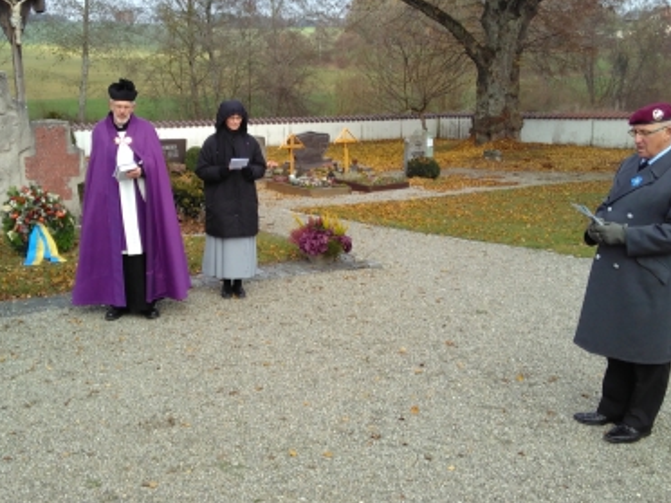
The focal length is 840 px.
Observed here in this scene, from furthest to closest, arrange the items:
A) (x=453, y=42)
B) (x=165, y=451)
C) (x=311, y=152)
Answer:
(x=453, y=42) > (x=311, y=152) > (x=165, y=451)

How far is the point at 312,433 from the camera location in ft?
15.8

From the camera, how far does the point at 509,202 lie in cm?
1612

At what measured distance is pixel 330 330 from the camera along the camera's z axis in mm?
6927

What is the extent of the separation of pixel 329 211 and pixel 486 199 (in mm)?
3805

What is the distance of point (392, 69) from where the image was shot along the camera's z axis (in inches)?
1283

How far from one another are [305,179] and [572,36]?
17396mm

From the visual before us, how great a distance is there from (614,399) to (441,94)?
27.9m

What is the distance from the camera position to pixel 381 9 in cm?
3275

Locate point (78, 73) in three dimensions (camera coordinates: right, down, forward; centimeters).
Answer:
(-1112, -772, 3544)

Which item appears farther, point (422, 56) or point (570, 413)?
point (422, 56)

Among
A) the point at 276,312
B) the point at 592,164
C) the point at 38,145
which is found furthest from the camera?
the point at 592,164

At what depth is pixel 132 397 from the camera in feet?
17.5

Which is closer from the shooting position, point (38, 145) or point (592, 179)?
point (38, 145)

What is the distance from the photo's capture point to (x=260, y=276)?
893 cm

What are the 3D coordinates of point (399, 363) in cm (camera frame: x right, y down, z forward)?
(46, 80, 613)

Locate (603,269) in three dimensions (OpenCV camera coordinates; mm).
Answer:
(1471, 96, 4698)

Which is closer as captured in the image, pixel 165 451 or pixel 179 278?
pixel 165 451

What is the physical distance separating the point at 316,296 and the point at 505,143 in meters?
19.8

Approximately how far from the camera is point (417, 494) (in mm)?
4094

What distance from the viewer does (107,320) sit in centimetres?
712

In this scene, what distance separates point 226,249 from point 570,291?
3.48 m

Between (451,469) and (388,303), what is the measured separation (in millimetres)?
3551
